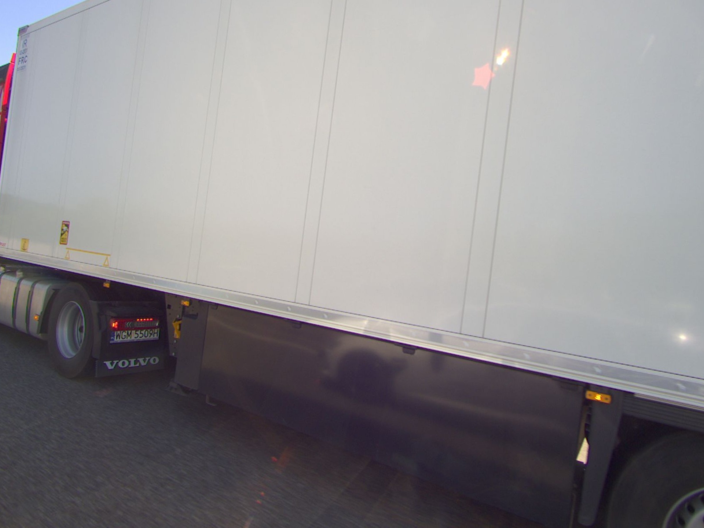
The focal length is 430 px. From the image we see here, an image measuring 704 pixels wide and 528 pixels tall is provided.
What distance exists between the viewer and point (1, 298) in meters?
5.95

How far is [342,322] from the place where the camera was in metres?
2.73

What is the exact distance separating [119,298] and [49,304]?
93 cm

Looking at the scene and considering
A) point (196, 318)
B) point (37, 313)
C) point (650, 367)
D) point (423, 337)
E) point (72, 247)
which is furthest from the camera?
point (37, 313)

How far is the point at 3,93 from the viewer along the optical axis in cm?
661

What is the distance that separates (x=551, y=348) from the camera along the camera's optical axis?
2078 millimetres

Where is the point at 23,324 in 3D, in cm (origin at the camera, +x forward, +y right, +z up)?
(540, -393, -70)

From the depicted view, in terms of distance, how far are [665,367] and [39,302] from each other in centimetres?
611

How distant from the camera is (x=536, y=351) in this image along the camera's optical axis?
210 centimetres

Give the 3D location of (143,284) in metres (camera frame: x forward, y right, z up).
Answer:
(4.00, -1.86, -0.18)

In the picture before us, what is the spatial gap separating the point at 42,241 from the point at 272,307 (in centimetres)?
367

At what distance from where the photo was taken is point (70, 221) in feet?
16.0

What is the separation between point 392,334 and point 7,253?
5799mm

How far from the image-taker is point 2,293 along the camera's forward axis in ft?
19.4

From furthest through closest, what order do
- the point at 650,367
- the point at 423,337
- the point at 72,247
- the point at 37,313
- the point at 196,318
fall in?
the point at 37,313 → the point at 72,247 → the point at 196,318 → the point at 423,337 → the point at 650,367

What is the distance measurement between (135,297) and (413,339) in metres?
4.25

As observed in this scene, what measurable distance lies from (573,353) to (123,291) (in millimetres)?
5332

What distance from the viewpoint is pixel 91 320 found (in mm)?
4678

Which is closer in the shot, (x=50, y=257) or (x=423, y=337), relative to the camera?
(x=423, y=337)

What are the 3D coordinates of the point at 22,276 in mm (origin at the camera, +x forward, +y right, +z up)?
(5734, -4163, -156)

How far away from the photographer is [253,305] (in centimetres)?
319

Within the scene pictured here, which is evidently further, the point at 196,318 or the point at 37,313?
the point at 37,313
